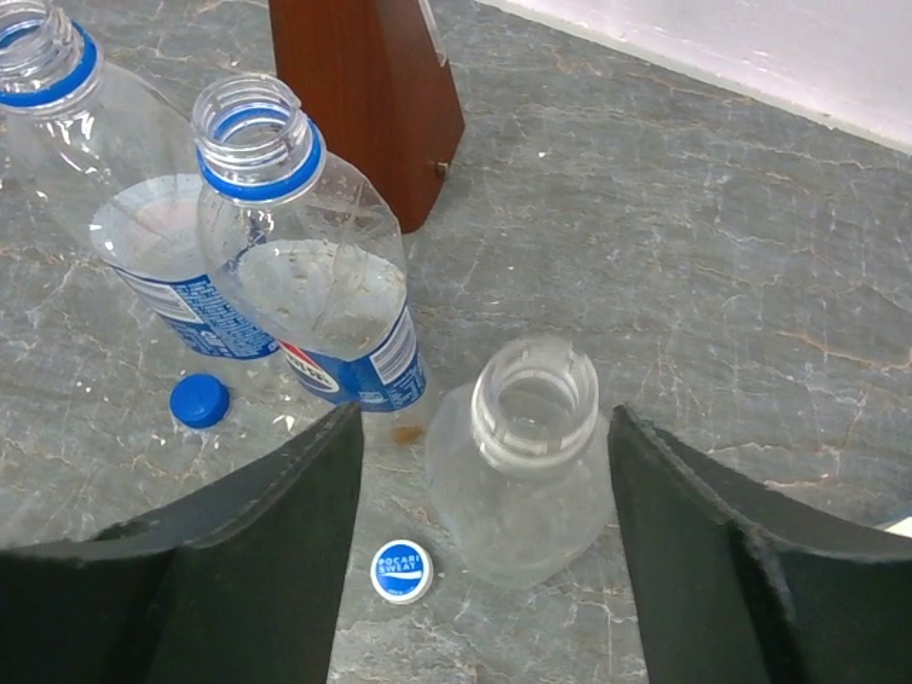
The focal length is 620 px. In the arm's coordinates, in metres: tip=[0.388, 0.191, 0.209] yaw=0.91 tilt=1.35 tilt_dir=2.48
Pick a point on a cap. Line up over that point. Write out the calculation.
Cap: pixel (401, 566)
Spot straight below the gripper: (486, 540)
Offset right in the image ≈ -0.042 m
Offset up in the image ≈ -0.013 m
Image right, in the arm's axes = (cos(yaw), sin(yaw)) = (cos(0.91), sin(0.91)) = (0.614, 0.790)
Image up, in the arm's axes = (-sin(yaw), cos(yaw)) = (-0.790, 0.614)
Move = offset right × image right + offset up × image up = -0.042 × (0.614, 0.790) + (-0.013) × (-0.790, 0.614) = (-0.016, -0.041) m
New position = tip + move = (0.388, 0.191) + (-0.016, -0.041) = (0.372, 0.150) m
Distance to move = √((-0.016)² + (-0.041)²) = 0.044 m
Lined up to begin with (within 0.02 m)? 0.044 ≥ 0.02, so no
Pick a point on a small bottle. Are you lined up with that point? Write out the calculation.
Small bottle: pixel (103, 157)
Spot straight below the gripper: (486, 540)
Offset right in the image ≈ -0.117 m
Offset up in the image ≈ 0.082 m
Image right, in the arm's axes = (cos(yaw), sin(yaw)) = (cos(0.91), sin(0.91)) = (0.614, 0.790)
Image up, in the arm's axes = (-sin(yaw), cos(yaw)) = (-0.790, 0.614)
Move = offset right × image right + offset up × image up = -0.117 × (0.614, 0.790) + 0.082 × (-0.790, 0.614) = (-0.137, -0.042) m
New position = tip + move = (0.388, 0.191) + (-0.137, -0.042) = (0.251, 0.149) m
Distance to move = √((-0.137)² + (-0.042)²) = 0.143 m
Lined up (within 0.02 m)? 0.143 ≥ 0.02, so no
